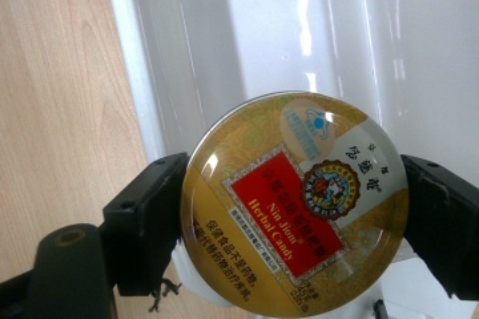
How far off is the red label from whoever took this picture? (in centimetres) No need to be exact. 8
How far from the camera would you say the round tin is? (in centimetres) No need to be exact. 8
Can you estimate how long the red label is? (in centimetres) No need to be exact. 3
